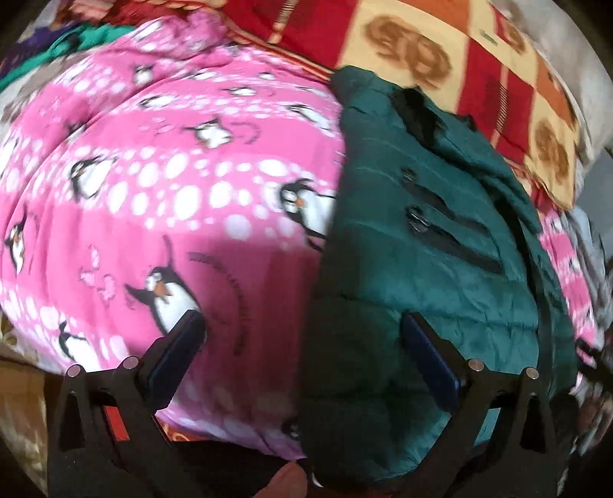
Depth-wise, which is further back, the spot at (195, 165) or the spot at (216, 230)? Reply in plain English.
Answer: It would be the spot at (195, 165).
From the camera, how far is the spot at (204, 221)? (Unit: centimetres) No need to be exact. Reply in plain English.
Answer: Estimated at 13 cm.
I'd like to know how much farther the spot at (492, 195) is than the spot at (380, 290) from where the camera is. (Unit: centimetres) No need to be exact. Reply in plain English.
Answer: Just about 13 cm.
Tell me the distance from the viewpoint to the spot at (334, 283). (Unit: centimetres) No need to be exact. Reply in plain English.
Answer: Somewhere near 11 cm.
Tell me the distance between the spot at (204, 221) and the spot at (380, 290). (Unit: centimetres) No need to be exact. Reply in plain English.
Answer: approx 10 cm
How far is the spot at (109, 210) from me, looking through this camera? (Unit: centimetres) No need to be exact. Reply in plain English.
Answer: 12 cm or so.
